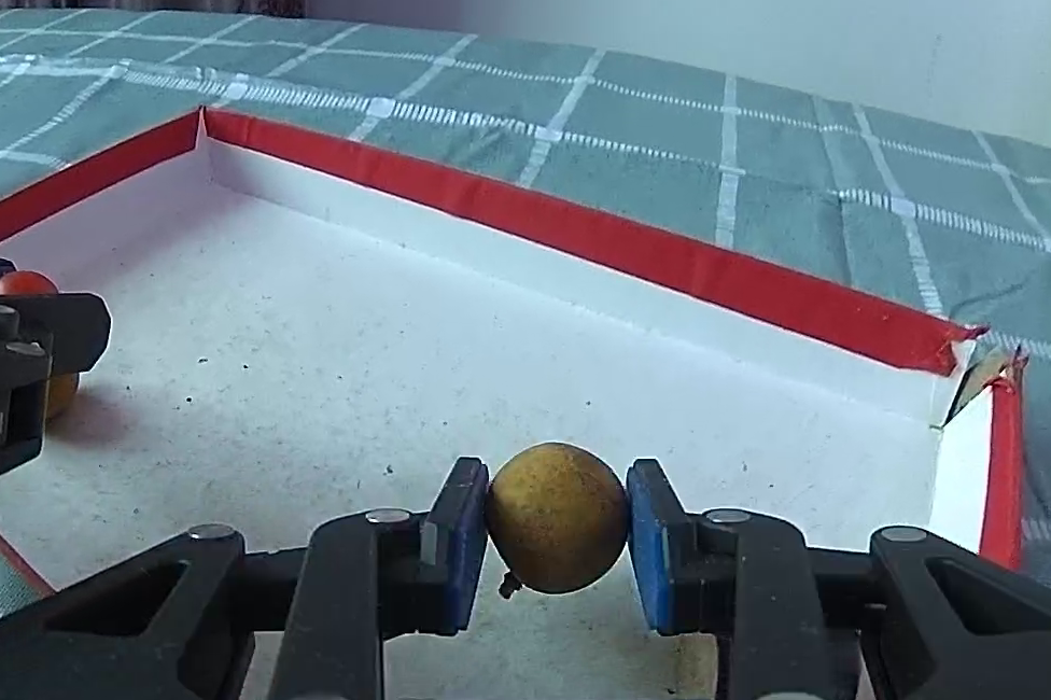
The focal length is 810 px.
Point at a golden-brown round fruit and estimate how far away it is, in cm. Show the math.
Pixel: (555, 508)
Endpoints: (520, 452), (596, 579)
Apparent span = √((596 - 520)² + (579 - 452)²) = 148 px
True span ≈ 2.5 cm
Distance = focal length × true span / apparent span = 810 × 2.5 / 148 = 13.7 cm
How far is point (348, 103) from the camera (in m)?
0.411
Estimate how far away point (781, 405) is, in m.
0.237
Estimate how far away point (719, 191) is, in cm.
37.1
